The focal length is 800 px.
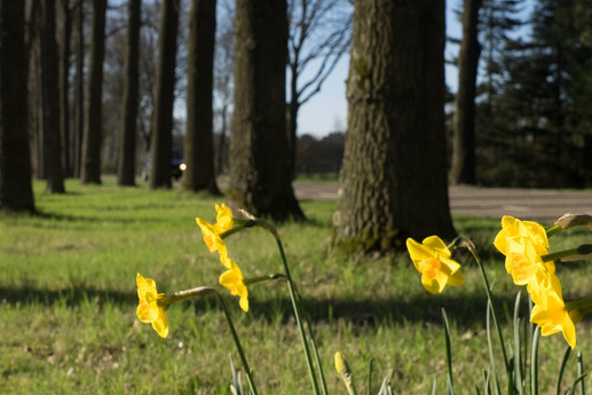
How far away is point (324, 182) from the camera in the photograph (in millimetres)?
23781

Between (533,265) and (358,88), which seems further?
(358,88)

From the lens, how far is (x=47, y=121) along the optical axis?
16.7m

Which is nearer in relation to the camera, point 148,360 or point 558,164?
point 148,360

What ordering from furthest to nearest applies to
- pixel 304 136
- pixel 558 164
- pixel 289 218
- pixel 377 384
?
pixel 304 136
pixel 558 164
pixel 289 218
pixel 377 384

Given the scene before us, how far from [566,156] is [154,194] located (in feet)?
54.4

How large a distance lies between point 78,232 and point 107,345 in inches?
182

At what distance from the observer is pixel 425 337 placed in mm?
3457

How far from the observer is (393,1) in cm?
512

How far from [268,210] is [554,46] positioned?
21837 mm

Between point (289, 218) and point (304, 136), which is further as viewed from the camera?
point (304, 136)

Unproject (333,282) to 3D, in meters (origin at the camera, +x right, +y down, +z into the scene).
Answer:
(0.21, 0.49, 4.58)

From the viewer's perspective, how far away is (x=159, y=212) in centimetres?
978

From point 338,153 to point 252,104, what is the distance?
41.3m

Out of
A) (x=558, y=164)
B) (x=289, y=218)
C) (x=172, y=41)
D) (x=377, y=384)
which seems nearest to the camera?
(x=377, y=384)

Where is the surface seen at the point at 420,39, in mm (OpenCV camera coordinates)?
(769, -982, 5156)

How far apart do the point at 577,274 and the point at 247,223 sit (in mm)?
4280

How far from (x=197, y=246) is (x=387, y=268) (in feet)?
6.43

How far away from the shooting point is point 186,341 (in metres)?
3.43

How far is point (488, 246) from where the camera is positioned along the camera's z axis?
5.68 metres

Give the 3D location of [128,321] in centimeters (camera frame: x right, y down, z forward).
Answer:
(-81, 60, 378)

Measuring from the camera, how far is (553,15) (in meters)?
26.7

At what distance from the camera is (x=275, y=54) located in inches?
324
